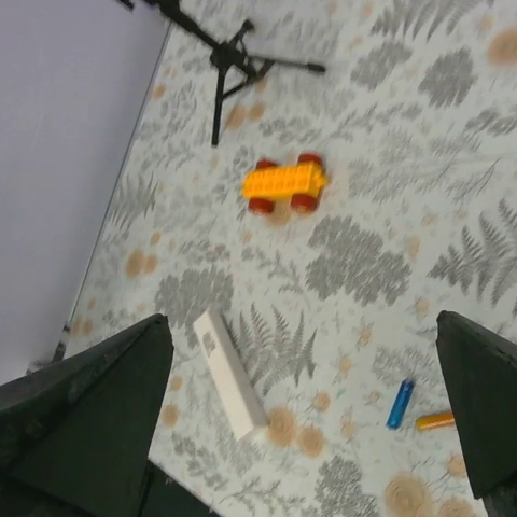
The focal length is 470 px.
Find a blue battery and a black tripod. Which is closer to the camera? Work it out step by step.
Blue battery: at (405, 390), depth ≈ 40.2 cm
Black tripod: at (231, 56), depth ≈ 57.5 cm
Compare the depths: 40.2 < 57.5
Closer to the camera: blue battery
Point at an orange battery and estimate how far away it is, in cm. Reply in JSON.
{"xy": [428, 424], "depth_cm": 38.2}
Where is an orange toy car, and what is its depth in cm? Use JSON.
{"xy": [275, 182], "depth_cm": 52.5}
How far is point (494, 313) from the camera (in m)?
0.379
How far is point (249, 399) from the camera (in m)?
0.499
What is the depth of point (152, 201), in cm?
71.6
